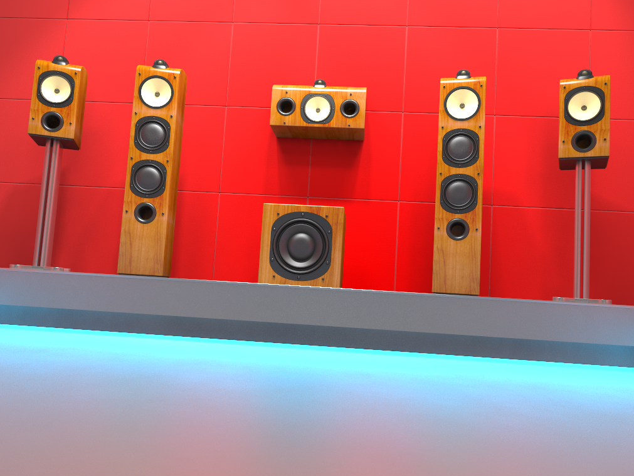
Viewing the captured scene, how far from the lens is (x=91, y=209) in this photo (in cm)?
317

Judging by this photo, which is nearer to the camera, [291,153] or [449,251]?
[449,251]

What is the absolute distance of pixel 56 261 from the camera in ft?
10.3

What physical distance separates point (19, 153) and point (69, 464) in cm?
300

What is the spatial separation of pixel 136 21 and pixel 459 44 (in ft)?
6.14

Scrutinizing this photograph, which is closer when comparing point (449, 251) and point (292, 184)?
point (449, 251)

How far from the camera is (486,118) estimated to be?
305 cm

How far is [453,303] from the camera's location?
86.3 inches

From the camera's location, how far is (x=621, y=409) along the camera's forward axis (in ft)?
4.36

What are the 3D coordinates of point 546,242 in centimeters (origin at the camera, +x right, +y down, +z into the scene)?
(122, 2, 296)

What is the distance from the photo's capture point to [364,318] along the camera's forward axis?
7.25 feet

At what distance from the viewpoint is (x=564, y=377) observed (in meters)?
1.84

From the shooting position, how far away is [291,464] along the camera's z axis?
76cm

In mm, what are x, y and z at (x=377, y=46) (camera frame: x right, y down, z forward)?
(340, -1082, 3135)

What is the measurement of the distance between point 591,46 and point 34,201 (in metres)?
3.24

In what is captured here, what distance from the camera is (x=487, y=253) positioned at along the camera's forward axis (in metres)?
2.98

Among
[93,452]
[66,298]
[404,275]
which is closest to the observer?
[93,452]

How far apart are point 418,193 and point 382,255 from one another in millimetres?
394

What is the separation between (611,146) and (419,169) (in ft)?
3.35

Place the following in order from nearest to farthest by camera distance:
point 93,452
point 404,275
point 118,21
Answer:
point 93,452 → point 404,275 → point 118,21

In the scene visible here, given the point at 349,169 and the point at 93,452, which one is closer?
the point at 93,452

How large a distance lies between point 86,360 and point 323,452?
1.02 m

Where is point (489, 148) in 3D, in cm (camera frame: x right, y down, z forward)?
(94, -49, 303)
